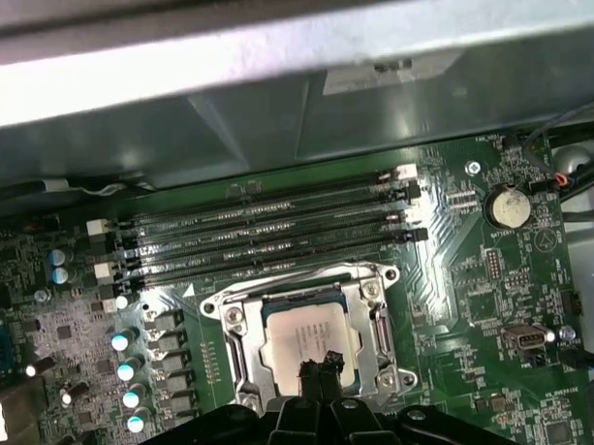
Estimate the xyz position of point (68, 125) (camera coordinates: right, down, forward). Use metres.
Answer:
(-0.056, -0.024, 0.093)

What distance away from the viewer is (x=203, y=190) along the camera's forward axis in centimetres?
19.5

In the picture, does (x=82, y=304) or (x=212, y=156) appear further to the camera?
(x=82, y=304)

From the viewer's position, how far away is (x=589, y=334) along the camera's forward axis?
21.7cm

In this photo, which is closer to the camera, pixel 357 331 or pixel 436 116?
pixel 436 116

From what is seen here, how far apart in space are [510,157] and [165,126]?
0.177 metres

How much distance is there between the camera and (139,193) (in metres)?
0.193

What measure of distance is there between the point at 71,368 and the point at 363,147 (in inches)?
7.28

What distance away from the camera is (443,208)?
0.658ft

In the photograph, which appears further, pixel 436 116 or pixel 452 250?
pixel 452 250

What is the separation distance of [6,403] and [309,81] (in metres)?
0.192

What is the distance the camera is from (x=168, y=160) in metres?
0.149

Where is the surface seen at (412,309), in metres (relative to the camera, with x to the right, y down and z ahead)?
(0.060, 0.046, 0.200)

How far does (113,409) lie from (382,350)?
141mm

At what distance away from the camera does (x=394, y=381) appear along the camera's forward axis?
0.195 meters

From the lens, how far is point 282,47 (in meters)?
0.048

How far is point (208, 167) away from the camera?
173 millimetres
